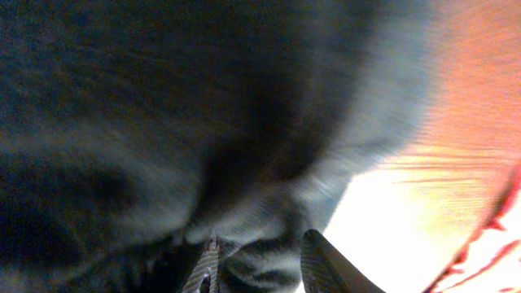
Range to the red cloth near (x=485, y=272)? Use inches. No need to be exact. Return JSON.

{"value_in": 11}

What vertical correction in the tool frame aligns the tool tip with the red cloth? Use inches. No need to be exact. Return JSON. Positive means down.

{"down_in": 7}

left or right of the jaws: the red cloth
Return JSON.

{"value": "right"}

